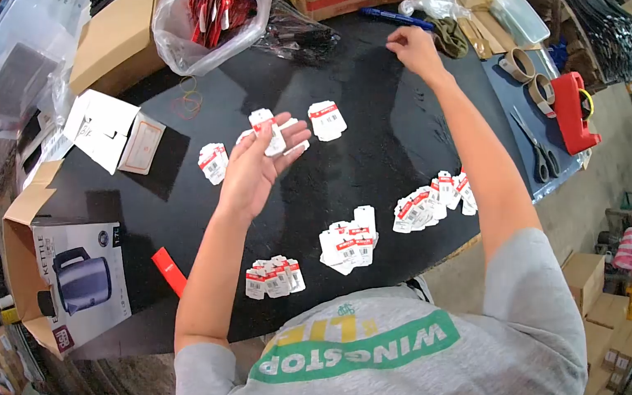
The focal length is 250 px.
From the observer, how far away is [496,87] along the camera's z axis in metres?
0.407

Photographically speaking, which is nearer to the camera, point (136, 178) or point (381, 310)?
point (381, 310)

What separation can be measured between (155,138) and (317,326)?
41.2cm

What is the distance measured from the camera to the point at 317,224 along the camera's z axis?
40.8 cm

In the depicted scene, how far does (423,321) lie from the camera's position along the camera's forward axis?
23.3 centimetres

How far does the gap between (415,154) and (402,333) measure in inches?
11.35

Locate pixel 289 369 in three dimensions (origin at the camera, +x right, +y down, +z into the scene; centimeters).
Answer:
(-3.0, 18.1, 22.0)

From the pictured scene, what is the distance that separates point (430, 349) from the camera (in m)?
0.198

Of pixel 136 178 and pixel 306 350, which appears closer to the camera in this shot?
pixel 306 350

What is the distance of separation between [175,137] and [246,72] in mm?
179

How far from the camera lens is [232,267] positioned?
308mm

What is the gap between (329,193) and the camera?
0.407 meters

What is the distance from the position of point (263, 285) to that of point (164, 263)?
191 mm

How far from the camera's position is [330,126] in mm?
407

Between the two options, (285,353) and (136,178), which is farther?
(136,178)

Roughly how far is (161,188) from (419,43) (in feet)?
1.653

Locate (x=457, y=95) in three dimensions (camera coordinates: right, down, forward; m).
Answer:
(0.202, -0.146, 0.302)

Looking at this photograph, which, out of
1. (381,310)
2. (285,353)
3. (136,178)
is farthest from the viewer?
(136,178)

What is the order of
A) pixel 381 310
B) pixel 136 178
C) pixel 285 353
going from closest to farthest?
pixel 285 353
pixel 381 310
pixel 136 178

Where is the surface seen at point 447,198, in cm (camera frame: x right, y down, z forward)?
(22.7, 0.3, 39.9)

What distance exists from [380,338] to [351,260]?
0.554ft

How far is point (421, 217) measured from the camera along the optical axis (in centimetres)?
39.9

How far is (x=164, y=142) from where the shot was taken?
15.99 inches
